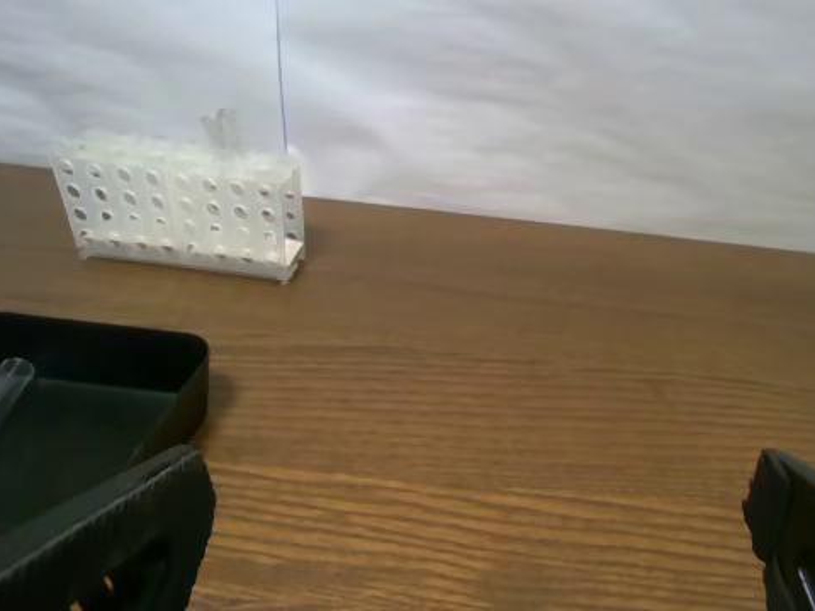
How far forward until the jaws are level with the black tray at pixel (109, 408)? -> Roughly 0.184 meters.
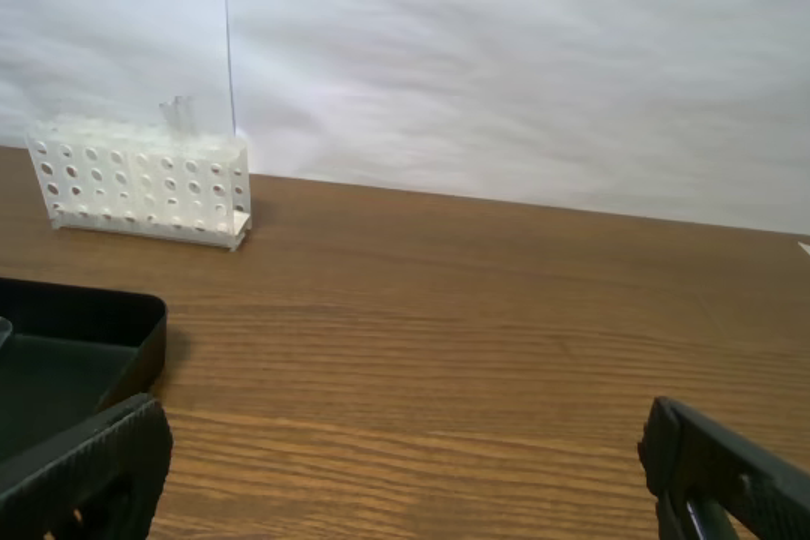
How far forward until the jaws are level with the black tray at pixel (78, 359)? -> Roughly 0.185 meters.
